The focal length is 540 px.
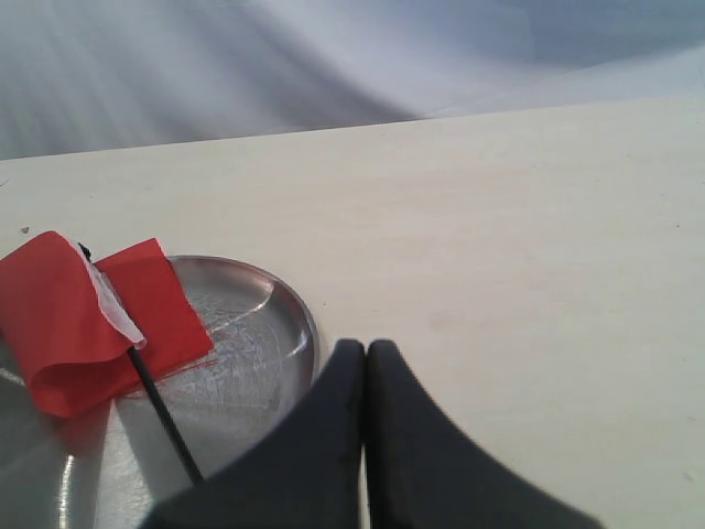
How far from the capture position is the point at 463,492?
0.204 ft

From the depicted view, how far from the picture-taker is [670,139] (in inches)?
21.32

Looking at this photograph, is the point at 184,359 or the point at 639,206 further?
the point at 639,206

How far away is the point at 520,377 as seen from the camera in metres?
0.330

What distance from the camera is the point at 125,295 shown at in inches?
14.66

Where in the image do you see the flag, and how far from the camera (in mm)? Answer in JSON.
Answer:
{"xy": [77, 319], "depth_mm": 328}

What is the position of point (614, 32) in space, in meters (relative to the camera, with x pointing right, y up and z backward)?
(0.371, 0.296, -0.773)

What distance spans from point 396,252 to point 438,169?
0.137 meters

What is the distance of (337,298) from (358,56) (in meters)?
0.497

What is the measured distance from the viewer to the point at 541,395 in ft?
1.044

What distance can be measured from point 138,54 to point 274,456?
0.826 meters

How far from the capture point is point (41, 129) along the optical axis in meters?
0.848

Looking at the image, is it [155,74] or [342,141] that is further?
[155,74]

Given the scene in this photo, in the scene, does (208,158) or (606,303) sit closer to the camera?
(606,303)

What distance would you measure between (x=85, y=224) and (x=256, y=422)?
0.293 metres

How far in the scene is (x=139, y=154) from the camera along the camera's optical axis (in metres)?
0.602

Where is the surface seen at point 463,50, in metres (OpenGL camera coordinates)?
(0.161, 0.276, -0.782)

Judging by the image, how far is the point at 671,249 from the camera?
41.1 centimetres
